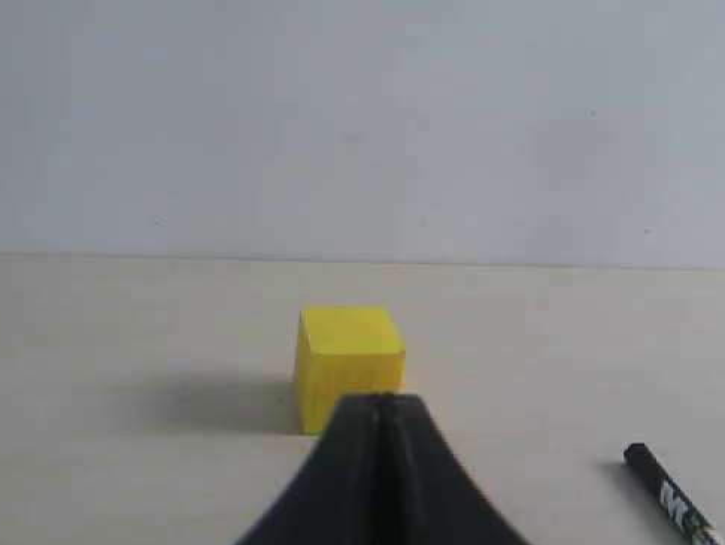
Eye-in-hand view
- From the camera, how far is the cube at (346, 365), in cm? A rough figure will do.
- 44cm
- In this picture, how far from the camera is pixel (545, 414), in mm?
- 503mm
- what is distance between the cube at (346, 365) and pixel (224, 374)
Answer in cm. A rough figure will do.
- 12cm
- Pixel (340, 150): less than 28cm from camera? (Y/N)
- N
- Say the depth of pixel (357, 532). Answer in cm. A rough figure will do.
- 8cm
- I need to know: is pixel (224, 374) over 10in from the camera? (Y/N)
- Y
